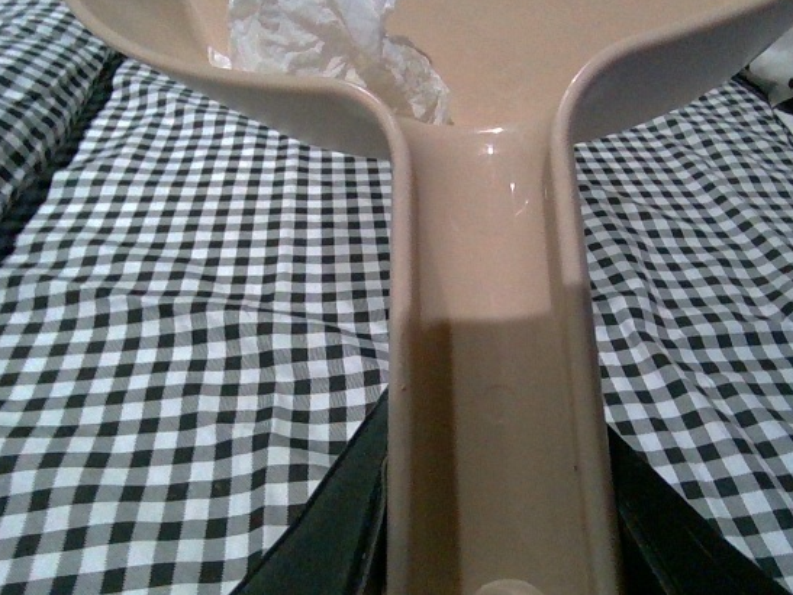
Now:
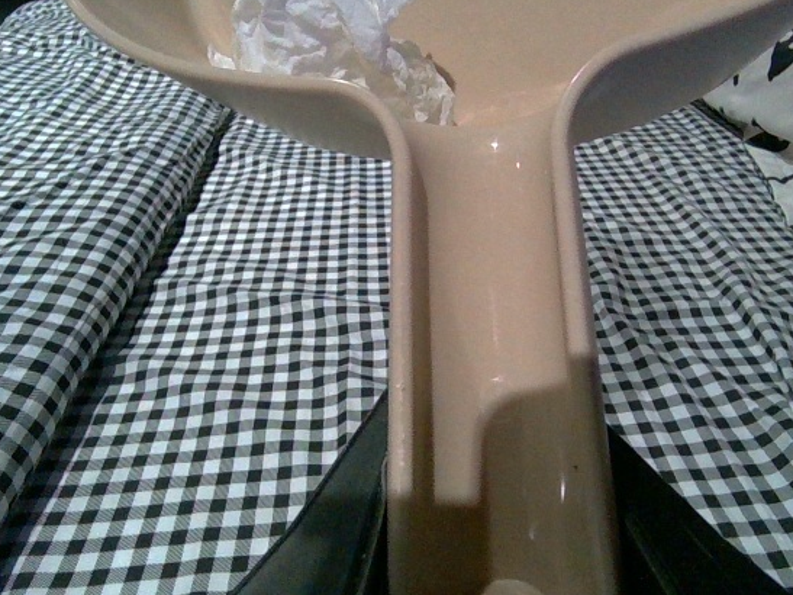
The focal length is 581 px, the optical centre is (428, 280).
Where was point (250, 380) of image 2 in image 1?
[117, 450]
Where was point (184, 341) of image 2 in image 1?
[21, 378]
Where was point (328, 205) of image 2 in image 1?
[256, 166]
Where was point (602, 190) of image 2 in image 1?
[611, 161]
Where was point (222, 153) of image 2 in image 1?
[117, 88]
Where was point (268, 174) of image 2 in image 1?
[178, 121]
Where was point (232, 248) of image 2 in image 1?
[115, 226]
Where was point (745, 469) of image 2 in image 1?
out of view
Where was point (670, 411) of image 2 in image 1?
[744, 499]
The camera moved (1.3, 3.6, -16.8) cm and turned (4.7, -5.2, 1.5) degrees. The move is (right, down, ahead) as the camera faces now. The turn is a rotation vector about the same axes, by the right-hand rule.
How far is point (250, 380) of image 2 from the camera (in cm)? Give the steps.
Same point in image 1: (117, 450)
Lens distortion: small
Without the rotation = (117, 450) rotated by (-4.7, 5.2, -1.5) degrees = (179, 502)
Disparity in y = 502 − 380 = 122 px
Pixels from centre = 502 − 280 = 222 px
Depth = (focal length × move down − pixels from centre × move ahead) / disparity = (581 × 3.6 − 222 × (-16.8)) / 122 = (2091.6 − (-3729.6)) / 122 = 5821.2 / 122 = 47.7 cm
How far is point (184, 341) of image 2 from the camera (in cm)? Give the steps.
Same point in image 1: (21, 378)
Lens distortion: small
Without the rotation = (21, 378) rotated by (-4.7, 5.2, -1.5) degrees = (92, 430)
Disparity in x = 92 − 184 = -92 px
Pixels from centre = 92 − 428 = -336 px
Depth = (focal length × move right − pixels from centre × move ahead) / disparity = (581 × 1.3 − (-336) × (-16.8)) / (-92) = (755.3 − 5644.8) / (-92) = -4889.5 / (-92) = 53.1 cm
